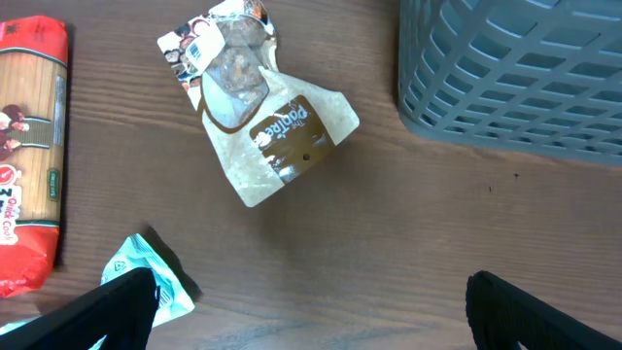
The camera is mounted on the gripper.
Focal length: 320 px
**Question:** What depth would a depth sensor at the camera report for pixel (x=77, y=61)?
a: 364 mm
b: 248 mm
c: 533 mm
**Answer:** a: 364 mm

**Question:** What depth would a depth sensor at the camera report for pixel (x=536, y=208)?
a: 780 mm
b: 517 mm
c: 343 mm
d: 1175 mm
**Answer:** c: 343 mm

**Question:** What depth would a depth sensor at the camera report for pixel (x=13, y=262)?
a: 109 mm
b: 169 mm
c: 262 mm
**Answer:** c: 262 mm

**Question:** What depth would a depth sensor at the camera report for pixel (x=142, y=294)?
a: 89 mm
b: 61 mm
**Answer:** a: 89 mm

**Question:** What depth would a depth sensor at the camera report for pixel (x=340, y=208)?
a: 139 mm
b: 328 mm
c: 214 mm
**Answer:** b: 328 mm

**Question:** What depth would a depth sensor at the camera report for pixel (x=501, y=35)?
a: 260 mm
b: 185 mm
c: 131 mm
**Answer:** b: 185 mm

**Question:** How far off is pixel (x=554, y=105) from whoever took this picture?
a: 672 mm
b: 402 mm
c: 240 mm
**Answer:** c: 240 mm

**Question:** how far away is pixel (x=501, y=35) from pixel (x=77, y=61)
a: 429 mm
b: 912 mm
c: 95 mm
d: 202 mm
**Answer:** a: 429 mm

